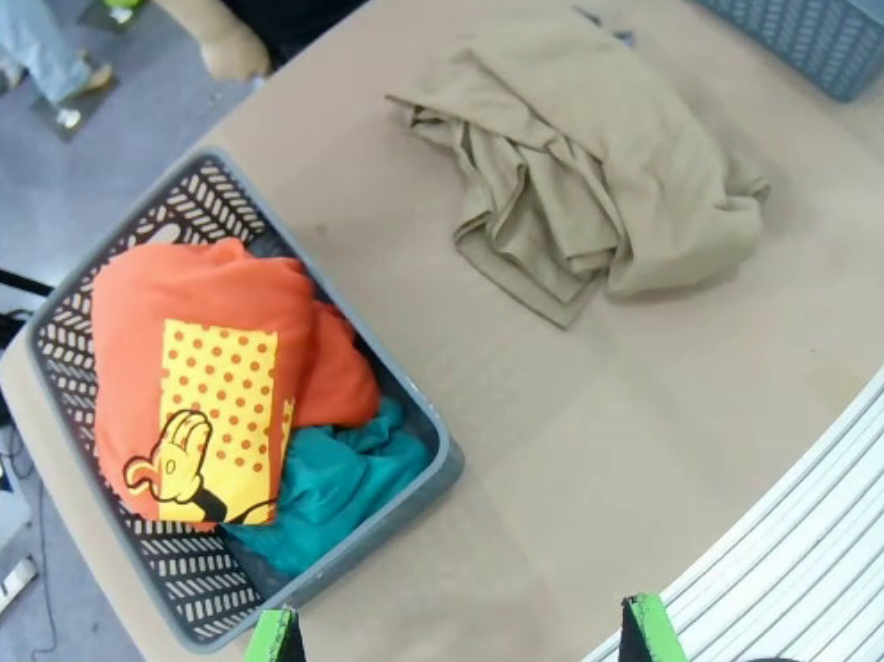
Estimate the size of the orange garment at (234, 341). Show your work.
Real span ≈ 18.6 cm
Opposite edges: (231, 238), (240, 521)
Apparent span = √((240 - 231)² + (521 - 238)²) = 283 px
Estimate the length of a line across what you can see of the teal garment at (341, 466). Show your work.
Real span ≈ 15.5 cm
Opposite edges: (247, 546), (403, 415)
Apparent span = √((403 - 247)² + (546 - 415)²) = 204 px
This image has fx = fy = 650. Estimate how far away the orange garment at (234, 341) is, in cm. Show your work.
Depth = focal length · real span / apparent span = 650 · 18.6 / 283 = 42.7 cm
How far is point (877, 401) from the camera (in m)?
0.556
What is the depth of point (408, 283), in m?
0.522
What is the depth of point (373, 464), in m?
0.462
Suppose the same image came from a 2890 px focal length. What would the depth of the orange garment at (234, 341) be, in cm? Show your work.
Depth = focal length · real span / apparent span = 2890 · 18.6 / 283 = 189.9 cm
